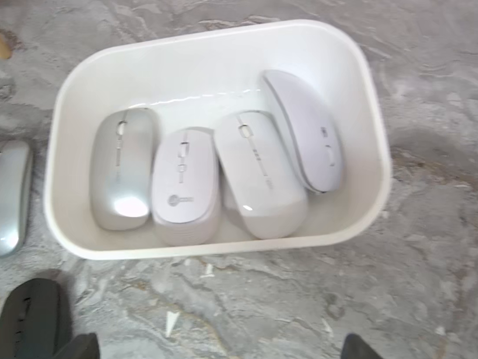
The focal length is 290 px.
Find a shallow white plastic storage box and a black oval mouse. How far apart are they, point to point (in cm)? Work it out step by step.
Shallow white plastic storage box: pixel (211, 251), depth ~ 19.8 cm
Black oval mouse: pixel (28, 341), depth ~ 23.0 cm
Gap across the image ~ 16.1 cm
Depth gap = 23.0 - 19.8 = 3.2 cm
Straight-line distance = sqrt(gap across the image**2 + depth gap**2) = sqrt(16.1**2 + 3.2**2) = 16.4 cm
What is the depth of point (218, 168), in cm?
25.3
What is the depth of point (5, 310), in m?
0.246
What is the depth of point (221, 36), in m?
0.244
